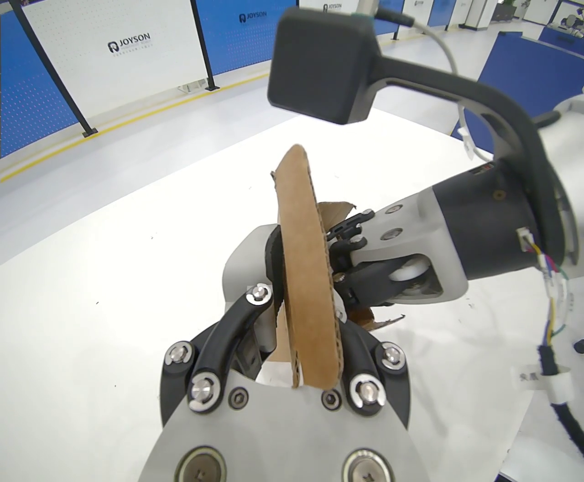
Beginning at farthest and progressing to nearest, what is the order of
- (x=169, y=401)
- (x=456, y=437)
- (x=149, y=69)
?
(x=149, y=69) > (x=456, y=437) > (x=169, y=401)

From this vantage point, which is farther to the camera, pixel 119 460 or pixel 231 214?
pixel 231 214

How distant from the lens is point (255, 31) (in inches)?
97.05

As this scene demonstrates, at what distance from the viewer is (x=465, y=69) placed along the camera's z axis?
109.19 inches

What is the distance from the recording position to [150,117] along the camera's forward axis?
2072 millimetres

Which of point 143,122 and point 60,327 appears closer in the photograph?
point 60,327

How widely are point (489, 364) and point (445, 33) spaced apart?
6.449 metres

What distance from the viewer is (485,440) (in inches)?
6.74

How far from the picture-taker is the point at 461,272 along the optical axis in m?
0.098

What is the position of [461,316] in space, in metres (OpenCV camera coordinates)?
(0.202, 0.080, 0.239)

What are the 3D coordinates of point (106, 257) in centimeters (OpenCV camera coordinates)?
(-26.3, 1.6, 31.2)

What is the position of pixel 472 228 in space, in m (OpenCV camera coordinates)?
(0.084, -0.008, 0.094)

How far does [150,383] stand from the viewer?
215mm

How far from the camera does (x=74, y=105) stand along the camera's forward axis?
1.803m

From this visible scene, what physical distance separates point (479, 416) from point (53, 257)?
1.877ft

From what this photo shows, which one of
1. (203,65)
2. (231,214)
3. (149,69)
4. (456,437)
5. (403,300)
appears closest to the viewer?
(403,300)

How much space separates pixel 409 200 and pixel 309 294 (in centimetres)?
11.2

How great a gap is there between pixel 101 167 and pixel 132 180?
0.371 metres

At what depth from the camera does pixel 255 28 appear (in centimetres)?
245.1

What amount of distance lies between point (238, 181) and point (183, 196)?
10.1cm

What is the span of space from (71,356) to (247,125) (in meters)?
2.112

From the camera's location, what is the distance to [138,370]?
0.729ft

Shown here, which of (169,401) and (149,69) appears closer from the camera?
(169,401)
